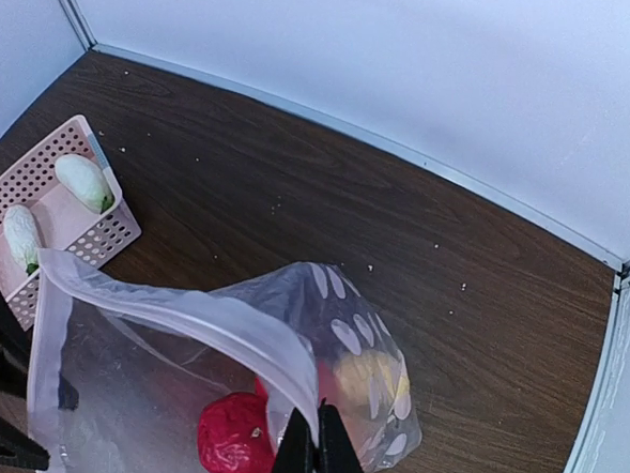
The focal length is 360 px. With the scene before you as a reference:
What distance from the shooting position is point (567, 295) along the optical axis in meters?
0.382

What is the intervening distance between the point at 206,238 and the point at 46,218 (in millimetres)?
280

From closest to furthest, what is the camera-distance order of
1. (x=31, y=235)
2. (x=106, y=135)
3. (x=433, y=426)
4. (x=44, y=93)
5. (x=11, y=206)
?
1. (x=433, y=426)
2. (x=31, y=235)
3. (x=11, y=206)
4. (x=106, y=135)
5. (x=44, y=93)

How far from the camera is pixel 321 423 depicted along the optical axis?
0.266 feet

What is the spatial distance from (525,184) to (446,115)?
0.143 m

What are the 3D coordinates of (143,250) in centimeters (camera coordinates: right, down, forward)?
(-21.7, 1.9, 42.7)

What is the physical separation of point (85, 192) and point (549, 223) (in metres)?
0.628

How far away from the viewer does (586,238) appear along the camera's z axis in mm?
421

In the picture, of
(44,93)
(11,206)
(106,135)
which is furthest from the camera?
(44,93)

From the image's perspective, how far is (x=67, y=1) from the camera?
55.8cm

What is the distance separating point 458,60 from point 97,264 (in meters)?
0.495

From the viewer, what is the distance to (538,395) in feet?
1.096

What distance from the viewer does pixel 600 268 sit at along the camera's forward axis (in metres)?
0.395

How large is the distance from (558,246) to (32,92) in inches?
40.47

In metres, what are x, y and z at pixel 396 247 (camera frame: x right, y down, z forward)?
(0.095, 0.013, 0.419)

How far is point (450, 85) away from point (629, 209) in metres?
0.285

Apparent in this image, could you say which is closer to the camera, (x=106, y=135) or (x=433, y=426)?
(x=433, y=426)

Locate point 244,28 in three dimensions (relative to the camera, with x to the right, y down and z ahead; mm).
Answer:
(-101, -296, 453)

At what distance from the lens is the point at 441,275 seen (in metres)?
0.402

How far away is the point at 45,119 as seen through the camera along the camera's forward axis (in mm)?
554

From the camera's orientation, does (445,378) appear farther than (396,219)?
No

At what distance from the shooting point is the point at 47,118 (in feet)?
1.816

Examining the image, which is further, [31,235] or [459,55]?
[31,235]
